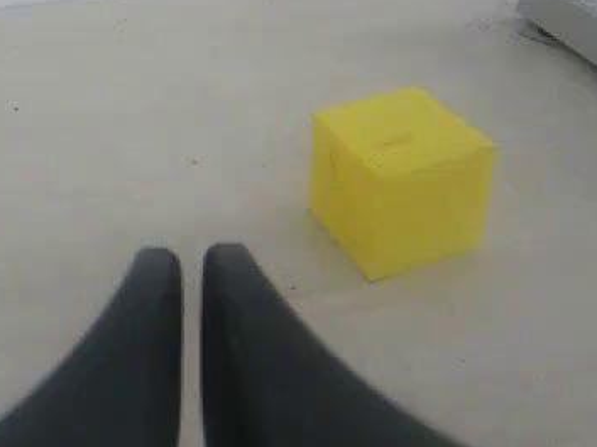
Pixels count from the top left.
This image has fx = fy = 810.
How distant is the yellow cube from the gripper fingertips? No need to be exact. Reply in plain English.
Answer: The gap from the gripper tips to the yellow cube is around 259mm.
